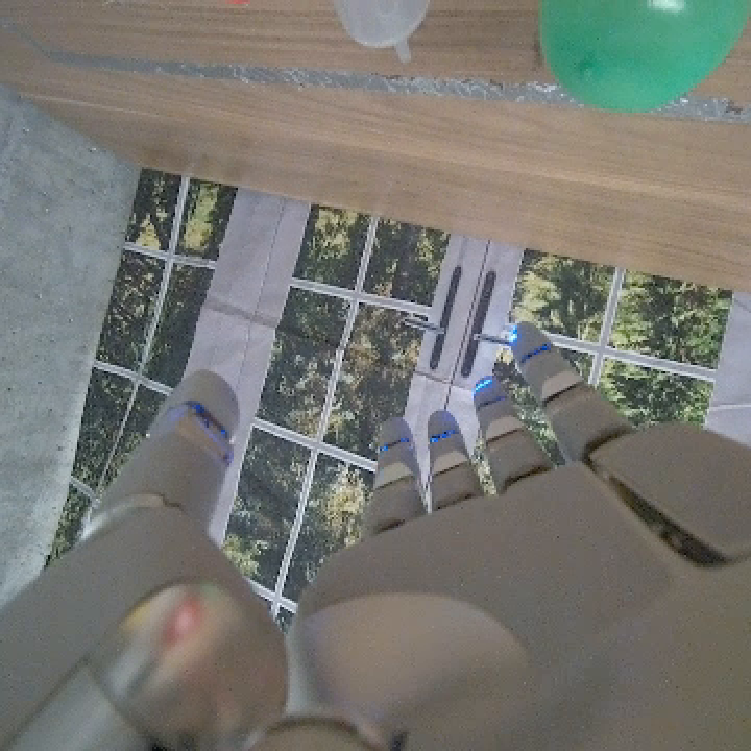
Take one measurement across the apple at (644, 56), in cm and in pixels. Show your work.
Physical span ≈ 6.2 cm
Endpoints: (543, 56), (727, 56)
Span in pixels = 727 − 543 = 184 px
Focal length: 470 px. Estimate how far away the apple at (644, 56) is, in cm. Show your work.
Depth = focal length × physical span / span in pixels = 470 × 6.2 / 184 = 15.8 cm
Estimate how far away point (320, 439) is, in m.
0.633
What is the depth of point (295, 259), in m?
0.687
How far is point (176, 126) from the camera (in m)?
0.568
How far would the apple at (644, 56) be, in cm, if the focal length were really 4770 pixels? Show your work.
Depth = focal length × physical span / span in pixels = 4770 × 6.2 / 184 = 160.7 cm
